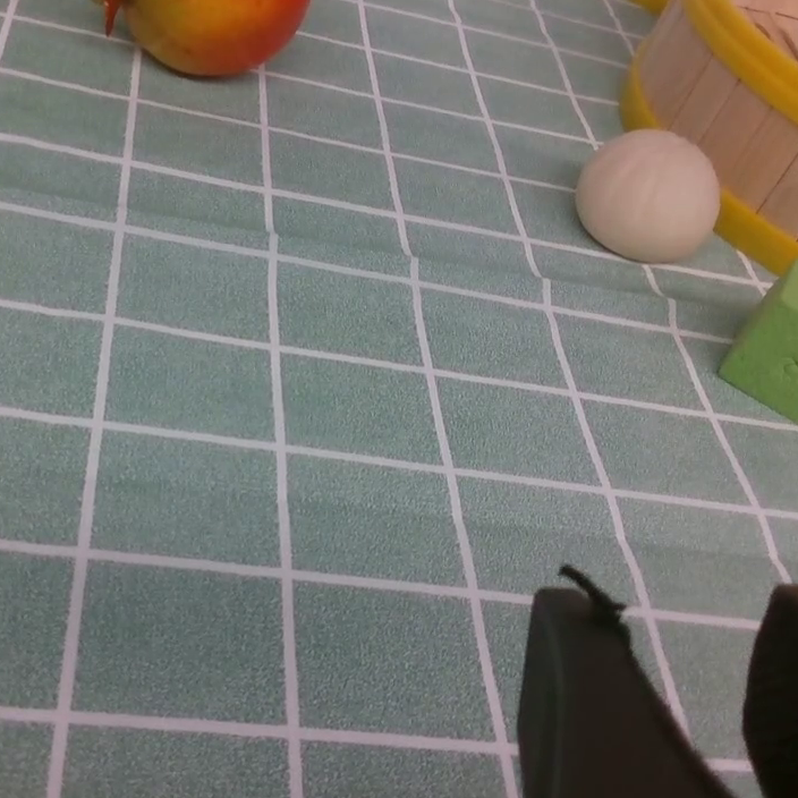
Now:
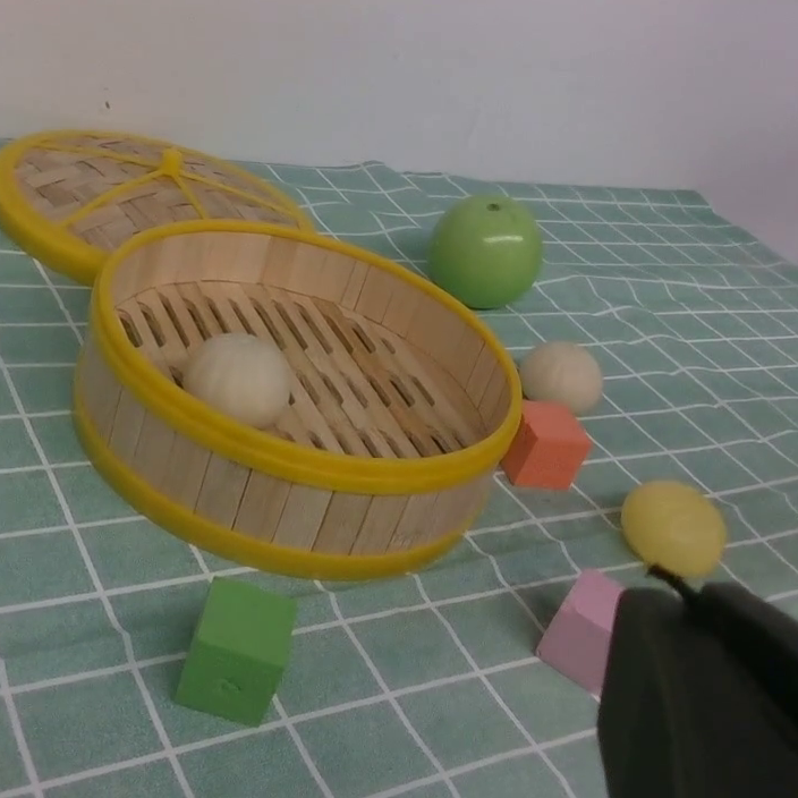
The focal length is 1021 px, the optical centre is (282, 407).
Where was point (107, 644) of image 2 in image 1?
[651, 302]
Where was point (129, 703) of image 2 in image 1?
[671, 361]
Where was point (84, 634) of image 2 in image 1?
[627, 287]
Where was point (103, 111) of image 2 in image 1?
out of view
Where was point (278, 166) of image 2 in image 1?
out of view
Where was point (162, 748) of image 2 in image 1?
[703, 409]
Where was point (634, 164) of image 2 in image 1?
out of view
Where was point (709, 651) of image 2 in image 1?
on the gripper
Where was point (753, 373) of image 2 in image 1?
out of view
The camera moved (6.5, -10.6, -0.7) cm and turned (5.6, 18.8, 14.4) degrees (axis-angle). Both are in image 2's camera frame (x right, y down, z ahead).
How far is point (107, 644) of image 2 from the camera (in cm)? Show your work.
Same point in image 1: (651, 302)
Lens distortion: small
With the camera's turn undone = (651, 302) rotated by (-5.6, -18.8, -14.4) degrees = (280, 363)
Disparity in y = 363 - 644 = -281 px
Pixels from centre = 363 - 407 = -44 px
Depth = (focal length * move down - pixels from centre * move ahead) / disparity = (1021 * (-10.6) - (-44) * (-0.7)) / (-281) = (-10822.6 - 30.8) / (-281) = -10853.4 / (-281) = 38.6 cm
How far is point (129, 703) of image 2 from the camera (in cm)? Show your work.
Same point in image 1: (671, 361)
Lens distortion: small
With the camera's turn undone = (671, 361) rotated by (-5.6, -18.8, -14.4) degrees = (312, 412)
Disparity in y = 412 - 703 = -291 px
Pixels from centre = 412 - 407 = 5 px
Depth = (focal length * move down - pixels from centre * move ahead) / disparity = (1021 * (-10.6) - 5 * (-0.7)) / (-291) = (-10822.6 - (-3.5)) / (-291) = -10819.1 / (-291) = 37.2 cm
